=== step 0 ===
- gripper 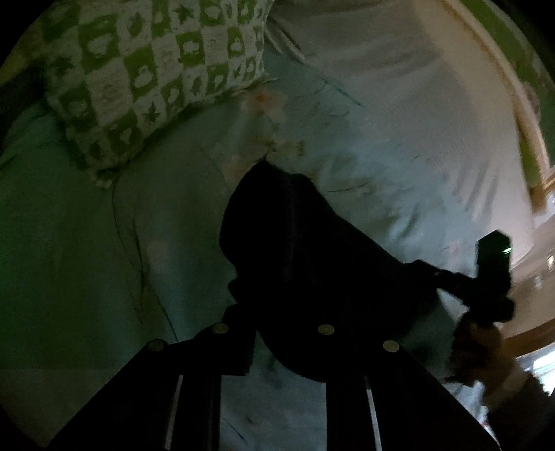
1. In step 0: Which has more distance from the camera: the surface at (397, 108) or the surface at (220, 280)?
surface at (397, 108)
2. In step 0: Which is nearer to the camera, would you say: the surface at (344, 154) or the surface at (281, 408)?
surface at (281, 408)
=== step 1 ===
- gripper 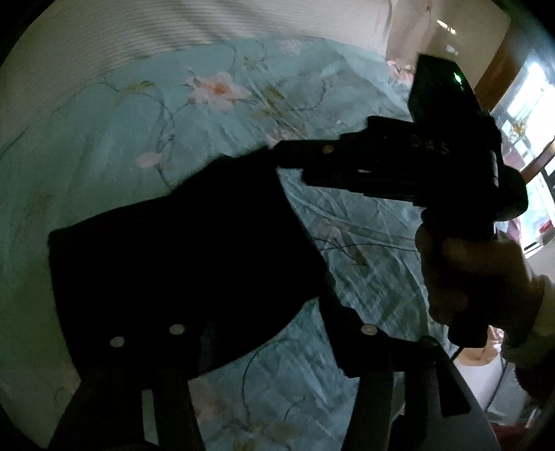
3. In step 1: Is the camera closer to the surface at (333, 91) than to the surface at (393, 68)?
yes
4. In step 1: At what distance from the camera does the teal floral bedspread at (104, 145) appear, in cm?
22
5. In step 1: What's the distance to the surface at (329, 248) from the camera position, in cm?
23
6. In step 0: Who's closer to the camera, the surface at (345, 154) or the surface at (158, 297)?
surface at (158, 297)
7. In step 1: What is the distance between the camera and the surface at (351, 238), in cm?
24
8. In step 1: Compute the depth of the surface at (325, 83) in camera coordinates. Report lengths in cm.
37
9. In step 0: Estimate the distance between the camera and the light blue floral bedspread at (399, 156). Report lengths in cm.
38
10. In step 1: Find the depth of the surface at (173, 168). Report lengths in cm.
23
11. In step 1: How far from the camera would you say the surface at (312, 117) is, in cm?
32
